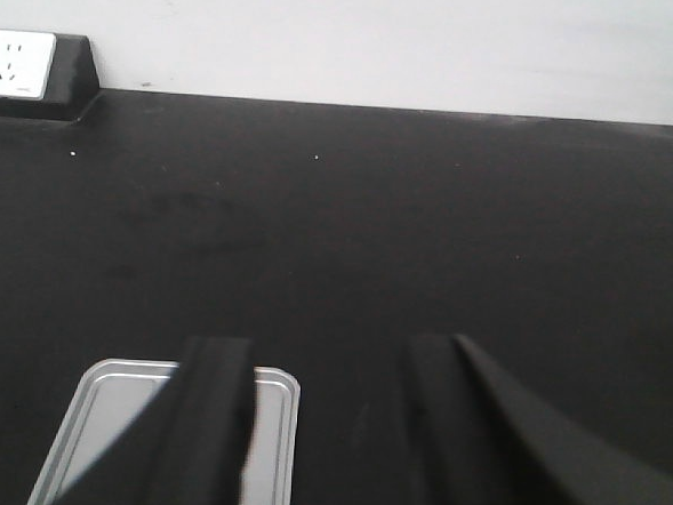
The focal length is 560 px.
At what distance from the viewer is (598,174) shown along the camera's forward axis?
25.47 inches

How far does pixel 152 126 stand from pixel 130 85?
10.4cm

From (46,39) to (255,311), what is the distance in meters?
0.456

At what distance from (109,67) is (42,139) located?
141 millimetres

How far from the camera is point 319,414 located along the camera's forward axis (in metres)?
0.391

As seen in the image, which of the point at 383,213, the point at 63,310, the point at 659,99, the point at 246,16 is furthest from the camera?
the point at 659,99

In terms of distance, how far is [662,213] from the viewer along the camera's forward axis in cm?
59.9

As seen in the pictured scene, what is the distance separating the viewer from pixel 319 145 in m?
0.652

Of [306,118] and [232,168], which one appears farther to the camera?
[306,118]

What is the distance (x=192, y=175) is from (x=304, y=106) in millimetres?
200

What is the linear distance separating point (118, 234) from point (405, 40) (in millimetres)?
403

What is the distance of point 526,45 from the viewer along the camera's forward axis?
0.677 m

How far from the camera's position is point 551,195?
0.610 m

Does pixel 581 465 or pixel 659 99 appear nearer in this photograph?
pixel 581 465

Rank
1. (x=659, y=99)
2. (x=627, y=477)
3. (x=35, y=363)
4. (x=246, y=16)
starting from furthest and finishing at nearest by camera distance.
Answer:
1. (x=659, y=99)
2. (x=246, y=16)
3. (x=35, y=363)
4. (x=627, y=477)

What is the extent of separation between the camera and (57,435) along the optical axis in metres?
0.359

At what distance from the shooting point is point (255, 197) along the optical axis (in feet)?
1.871

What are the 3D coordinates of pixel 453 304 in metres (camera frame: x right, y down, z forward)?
(0.098, 0.043, 0.479)

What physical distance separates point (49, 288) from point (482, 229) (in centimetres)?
39.3

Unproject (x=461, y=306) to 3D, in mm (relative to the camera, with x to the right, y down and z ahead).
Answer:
(104, 45, 478)

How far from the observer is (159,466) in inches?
2.90

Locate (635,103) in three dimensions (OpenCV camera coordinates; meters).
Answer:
(0.382, -0.191, 0.727)

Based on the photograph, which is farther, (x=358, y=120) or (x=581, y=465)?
(x=358, y=120)
